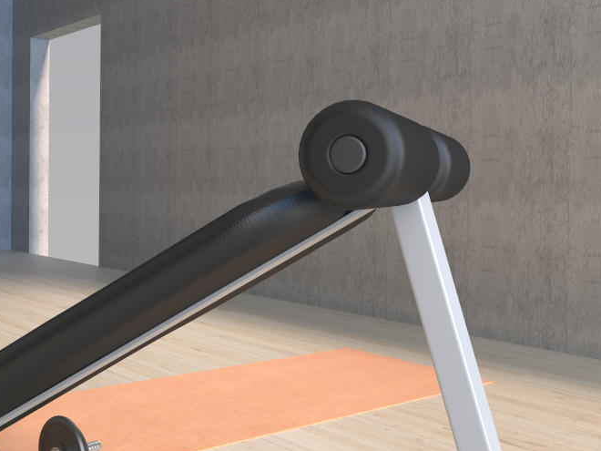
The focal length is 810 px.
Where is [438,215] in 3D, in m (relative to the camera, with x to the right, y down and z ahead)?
(0.66, -0.05, 3.91)

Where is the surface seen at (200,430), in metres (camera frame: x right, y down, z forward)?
(-0.28, 0.57, 2.24)

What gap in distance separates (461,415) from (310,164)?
31cm

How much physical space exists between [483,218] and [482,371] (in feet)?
2.90

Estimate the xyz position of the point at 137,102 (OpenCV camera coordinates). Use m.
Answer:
(-1.24, -0.93, 6.03)

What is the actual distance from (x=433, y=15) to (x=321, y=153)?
348 centimetres

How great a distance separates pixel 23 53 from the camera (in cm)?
765

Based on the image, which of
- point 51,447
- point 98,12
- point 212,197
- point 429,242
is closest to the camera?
point 429,242

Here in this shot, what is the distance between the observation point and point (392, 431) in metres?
2.29

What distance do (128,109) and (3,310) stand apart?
234cm

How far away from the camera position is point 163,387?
2.69 metres

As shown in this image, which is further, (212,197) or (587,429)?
(212,197)

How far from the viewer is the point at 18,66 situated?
7741mm

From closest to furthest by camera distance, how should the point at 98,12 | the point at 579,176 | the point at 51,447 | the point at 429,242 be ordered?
the point at 429,242 < the point at 51,447 < the point at 579,176 < the point at 98,12

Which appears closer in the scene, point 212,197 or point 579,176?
point 579,176

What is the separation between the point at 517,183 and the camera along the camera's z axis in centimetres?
358

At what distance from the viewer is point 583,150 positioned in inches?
132

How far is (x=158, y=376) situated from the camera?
2852 mm

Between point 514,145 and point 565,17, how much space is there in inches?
22.5

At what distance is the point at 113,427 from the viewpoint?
2.24 m

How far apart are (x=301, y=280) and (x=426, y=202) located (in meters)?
3.88

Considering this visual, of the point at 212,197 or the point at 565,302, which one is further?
the point at 212,197

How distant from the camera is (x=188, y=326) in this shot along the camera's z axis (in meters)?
3.86
